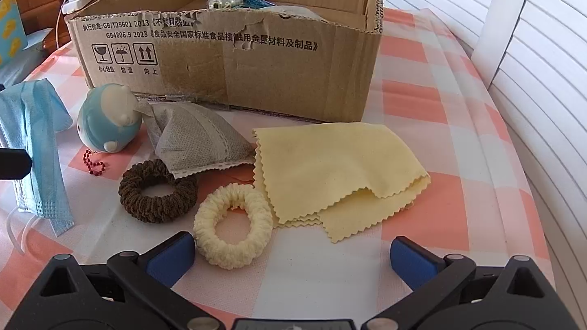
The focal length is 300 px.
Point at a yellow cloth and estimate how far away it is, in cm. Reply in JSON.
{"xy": [345, 177], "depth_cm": 17.4}
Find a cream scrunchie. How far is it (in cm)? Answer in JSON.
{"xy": [234, 195], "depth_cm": 16.1}
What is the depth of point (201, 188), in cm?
17.2
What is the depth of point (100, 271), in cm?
7.5
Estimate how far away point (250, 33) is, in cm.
17.4
